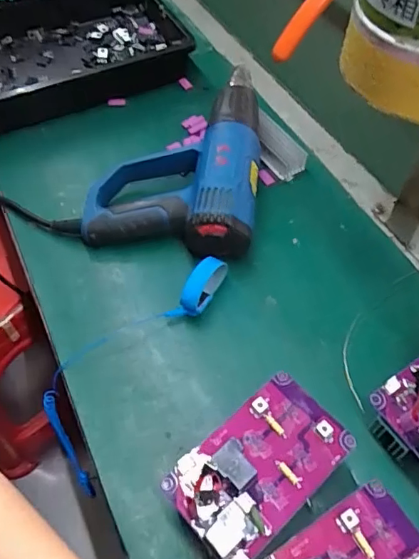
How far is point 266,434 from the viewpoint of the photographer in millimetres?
427

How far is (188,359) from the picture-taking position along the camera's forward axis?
52.5cm

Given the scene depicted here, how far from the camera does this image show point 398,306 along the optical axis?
55.7 centimetres

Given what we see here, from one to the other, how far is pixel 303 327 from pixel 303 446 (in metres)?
0.149

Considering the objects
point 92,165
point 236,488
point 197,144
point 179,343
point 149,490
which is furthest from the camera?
point 92,165

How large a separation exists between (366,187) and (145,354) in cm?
34.2

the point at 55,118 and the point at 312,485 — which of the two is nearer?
the point at 312,485

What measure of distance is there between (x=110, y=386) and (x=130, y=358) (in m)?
0.035

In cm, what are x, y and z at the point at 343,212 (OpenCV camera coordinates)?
(16.4, -8.2, 62.7)

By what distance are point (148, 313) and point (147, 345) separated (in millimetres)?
36

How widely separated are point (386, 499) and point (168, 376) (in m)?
0.217

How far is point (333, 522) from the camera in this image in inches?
15.41

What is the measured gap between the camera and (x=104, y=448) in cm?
46.5

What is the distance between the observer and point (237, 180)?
0.543 meters

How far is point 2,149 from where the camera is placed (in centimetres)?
66.8

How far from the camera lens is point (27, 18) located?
0.764 metres

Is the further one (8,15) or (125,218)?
(8,15)

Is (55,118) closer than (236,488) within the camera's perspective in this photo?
No

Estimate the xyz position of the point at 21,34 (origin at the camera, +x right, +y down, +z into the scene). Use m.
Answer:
(-0.292, -0.381, 0.768)

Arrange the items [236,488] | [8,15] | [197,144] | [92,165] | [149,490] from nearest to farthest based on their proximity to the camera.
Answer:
1. [236,488]
2. [149,490]
3. [197,144]
4. [92,165]
5. [8,15]

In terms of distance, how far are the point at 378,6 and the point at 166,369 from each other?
14.26 inches

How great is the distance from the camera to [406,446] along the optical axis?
436mm

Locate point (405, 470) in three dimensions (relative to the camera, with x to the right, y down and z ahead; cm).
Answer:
(17.4, 16.9, 47.3)
